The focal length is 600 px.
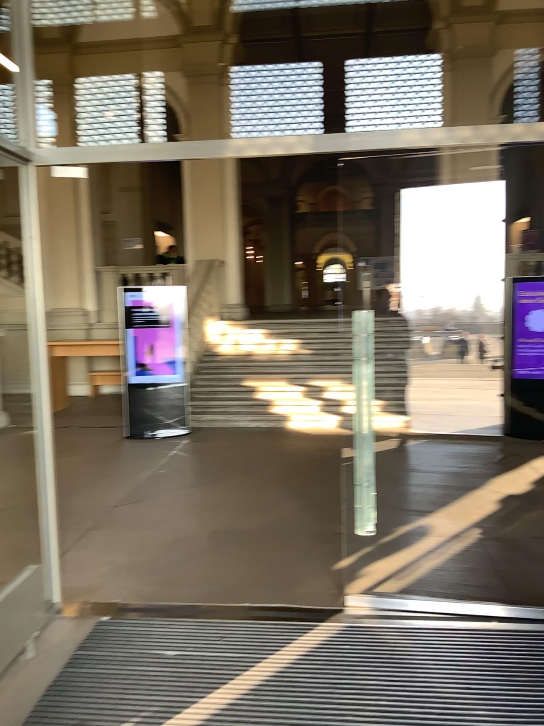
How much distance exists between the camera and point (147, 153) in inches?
117

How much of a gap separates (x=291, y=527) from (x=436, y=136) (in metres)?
2.71

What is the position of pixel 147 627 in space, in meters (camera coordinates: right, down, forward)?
(-0.60, 1.33, 2.94)

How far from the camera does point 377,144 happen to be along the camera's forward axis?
273 cm

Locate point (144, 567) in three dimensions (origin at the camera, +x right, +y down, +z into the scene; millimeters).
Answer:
(-754, 1266, 3596)

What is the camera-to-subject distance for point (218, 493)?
498 centimetres

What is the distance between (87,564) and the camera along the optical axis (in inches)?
143

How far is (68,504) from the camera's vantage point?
466 centimetres

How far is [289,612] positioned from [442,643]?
0.75 m

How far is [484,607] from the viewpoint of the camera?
3020 mm

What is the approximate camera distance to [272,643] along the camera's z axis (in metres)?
2.77

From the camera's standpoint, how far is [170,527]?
4223 millimetres

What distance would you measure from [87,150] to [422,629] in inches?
111

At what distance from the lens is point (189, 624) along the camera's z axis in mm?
2965

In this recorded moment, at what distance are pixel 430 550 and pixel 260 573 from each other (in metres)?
1.08

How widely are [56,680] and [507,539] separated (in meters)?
2.77

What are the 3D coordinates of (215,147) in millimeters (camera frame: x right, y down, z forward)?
(-275, -1029, 2990)
